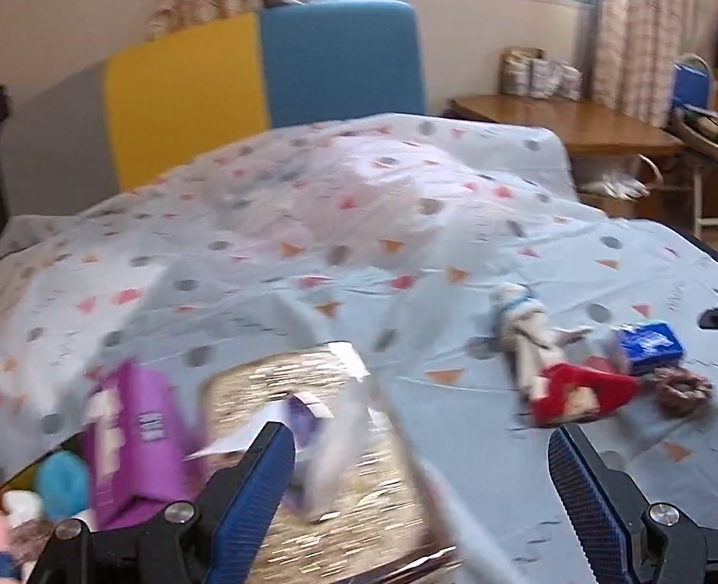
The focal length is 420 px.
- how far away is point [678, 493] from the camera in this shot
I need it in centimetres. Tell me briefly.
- From the viewpoint of this photo, point [678, 493] is 23.2 cm away.
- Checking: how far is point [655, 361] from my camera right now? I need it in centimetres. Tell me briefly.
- The distance between the lens and point [655, 361] is 32.4 cm.
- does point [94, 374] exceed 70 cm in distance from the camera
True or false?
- false
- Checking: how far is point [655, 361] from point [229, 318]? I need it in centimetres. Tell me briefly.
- As the crow flies, point [655, 361] to point [229, 318] is 45.5 cm.
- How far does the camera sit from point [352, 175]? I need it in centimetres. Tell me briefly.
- The depth of point [352, 175] is 62.1 cm.
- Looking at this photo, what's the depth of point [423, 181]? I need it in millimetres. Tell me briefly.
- Point [423, 181] sits 570 mm from the camera.
